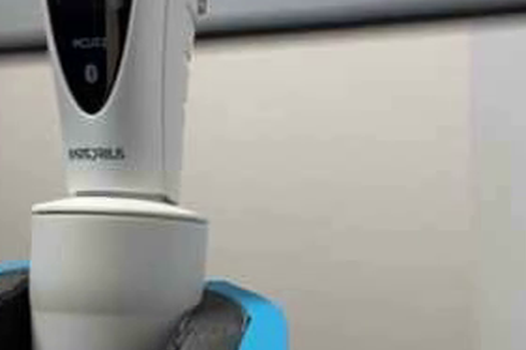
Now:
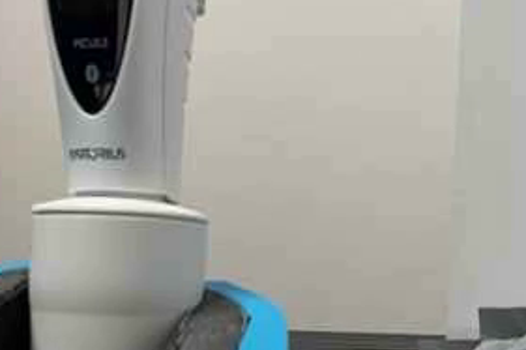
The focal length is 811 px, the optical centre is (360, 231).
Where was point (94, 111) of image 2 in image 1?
on the gripper
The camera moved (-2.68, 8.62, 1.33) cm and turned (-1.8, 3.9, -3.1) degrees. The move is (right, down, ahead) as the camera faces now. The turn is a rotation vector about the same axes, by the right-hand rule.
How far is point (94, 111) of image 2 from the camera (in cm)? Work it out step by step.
Same point in image 1: it moves with the camera, so can't triangulate
Depth by eye ≈ 11.8 cm
